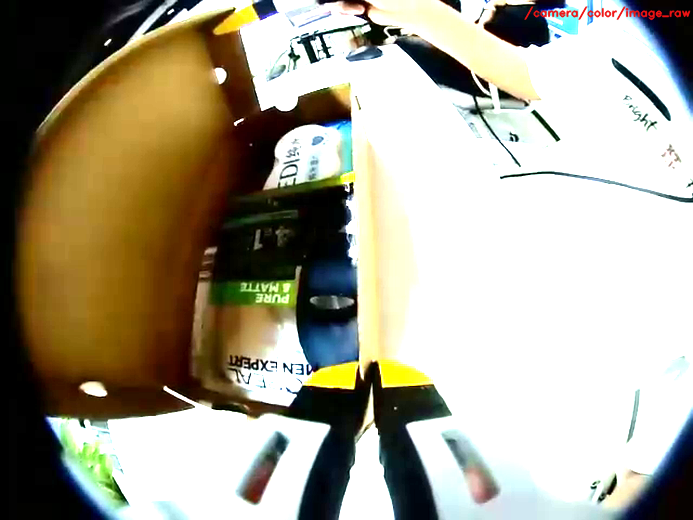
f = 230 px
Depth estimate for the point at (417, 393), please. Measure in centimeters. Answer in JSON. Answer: {"result_cm": 7.6}
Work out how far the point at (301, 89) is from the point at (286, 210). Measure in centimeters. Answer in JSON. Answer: {"result_cm": 45.9}
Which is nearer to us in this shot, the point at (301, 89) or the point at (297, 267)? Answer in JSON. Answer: {"result": "point at (297, 267)"}
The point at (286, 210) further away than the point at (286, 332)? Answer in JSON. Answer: {"result": true}
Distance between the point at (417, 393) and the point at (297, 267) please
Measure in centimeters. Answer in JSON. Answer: {"result_cm": 10.8}
